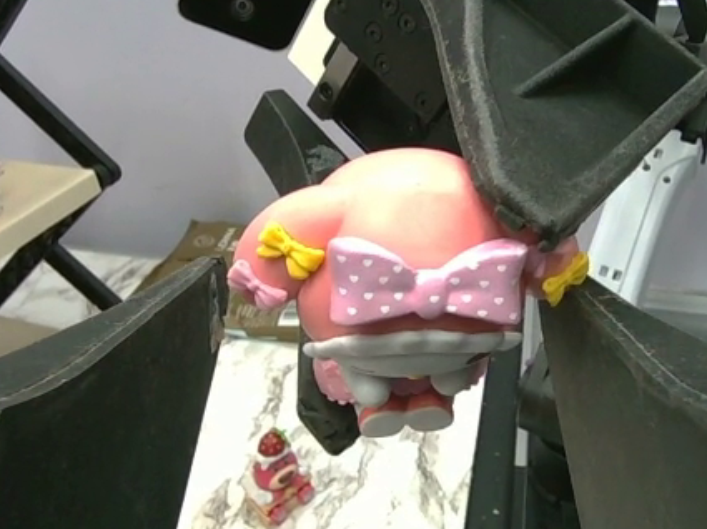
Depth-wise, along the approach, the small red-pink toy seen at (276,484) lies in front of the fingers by 7 centimetres.
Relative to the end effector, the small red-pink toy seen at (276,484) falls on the left.
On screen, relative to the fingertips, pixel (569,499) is lower.
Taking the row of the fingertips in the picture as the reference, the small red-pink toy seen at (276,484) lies below it.
